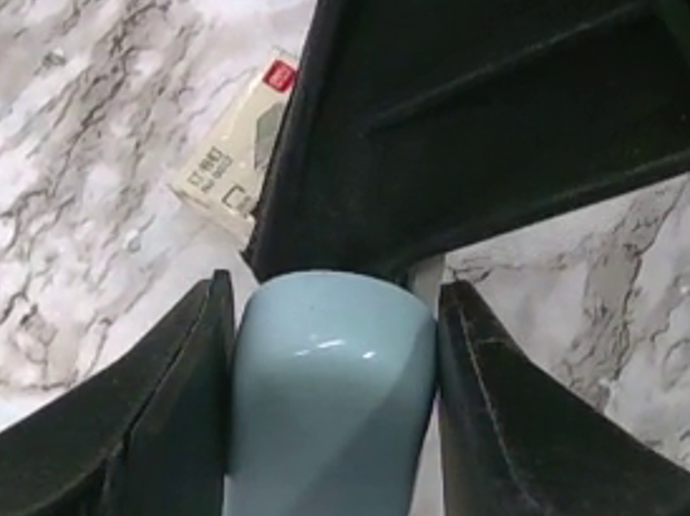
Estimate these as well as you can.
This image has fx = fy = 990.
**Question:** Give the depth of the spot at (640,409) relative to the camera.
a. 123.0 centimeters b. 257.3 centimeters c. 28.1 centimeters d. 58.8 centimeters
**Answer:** c

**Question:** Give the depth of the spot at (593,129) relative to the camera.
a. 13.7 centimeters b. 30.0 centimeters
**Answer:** a

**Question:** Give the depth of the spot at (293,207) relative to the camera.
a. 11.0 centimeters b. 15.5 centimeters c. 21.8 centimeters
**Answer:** b

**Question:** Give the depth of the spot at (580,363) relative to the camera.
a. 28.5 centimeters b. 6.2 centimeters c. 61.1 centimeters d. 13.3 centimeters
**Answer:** a

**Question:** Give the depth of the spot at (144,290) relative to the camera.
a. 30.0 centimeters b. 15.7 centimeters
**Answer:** a

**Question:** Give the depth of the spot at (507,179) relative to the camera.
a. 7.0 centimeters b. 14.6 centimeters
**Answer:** b

